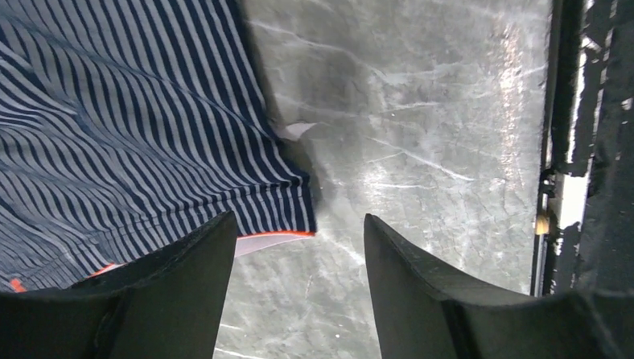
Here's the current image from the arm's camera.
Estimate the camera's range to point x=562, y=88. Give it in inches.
approximately 5.7 inches
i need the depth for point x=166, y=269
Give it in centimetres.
approximately 8.4 centimetres
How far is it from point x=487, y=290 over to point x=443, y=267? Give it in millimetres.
approximately 17 millimetres
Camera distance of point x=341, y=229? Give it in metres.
approximately 0.196 metres
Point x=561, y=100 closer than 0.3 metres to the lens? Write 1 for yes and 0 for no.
1
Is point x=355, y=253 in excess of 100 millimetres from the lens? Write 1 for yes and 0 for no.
1
